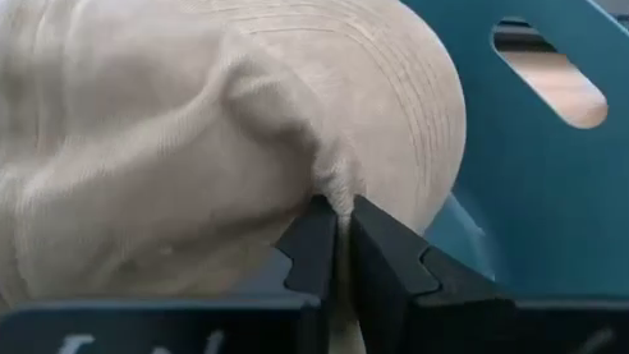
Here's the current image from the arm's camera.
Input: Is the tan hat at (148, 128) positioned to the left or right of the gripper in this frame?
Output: left
